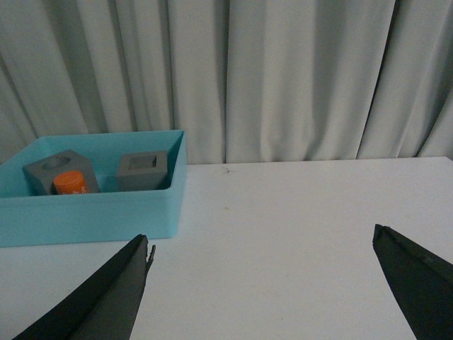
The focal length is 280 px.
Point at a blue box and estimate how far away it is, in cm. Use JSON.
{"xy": [154, 209], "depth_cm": 43.0}
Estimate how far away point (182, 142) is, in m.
0.57
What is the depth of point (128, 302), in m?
0.08
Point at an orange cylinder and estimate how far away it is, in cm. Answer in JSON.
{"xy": [69, 182], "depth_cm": 47.2}
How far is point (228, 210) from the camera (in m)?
0.54
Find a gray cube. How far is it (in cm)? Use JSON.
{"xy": [142, 170], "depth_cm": 50.2}
